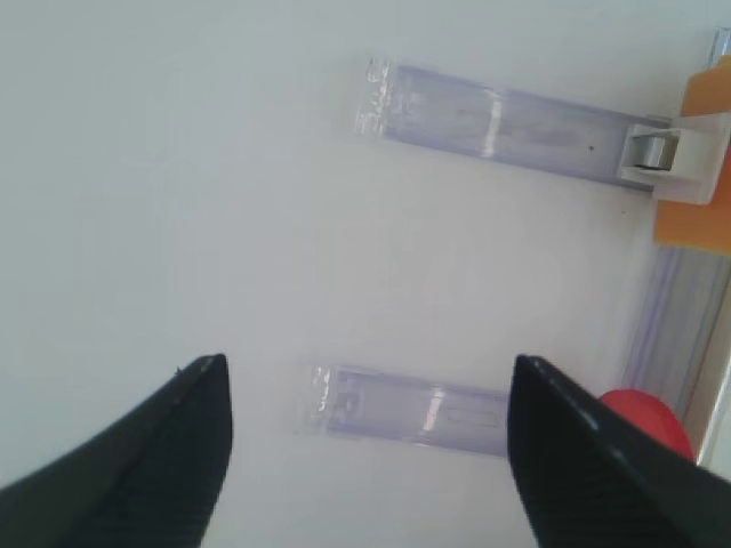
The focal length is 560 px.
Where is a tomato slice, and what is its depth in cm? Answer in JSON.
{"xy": [657, 424], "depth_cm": 23.9}
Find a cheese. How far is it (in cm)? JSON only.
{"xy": [708, 150], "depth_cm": 23.5}
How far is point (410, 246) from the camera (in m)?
0.282
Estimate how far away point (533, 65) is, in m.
0.274
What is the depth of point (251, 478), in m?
0.293
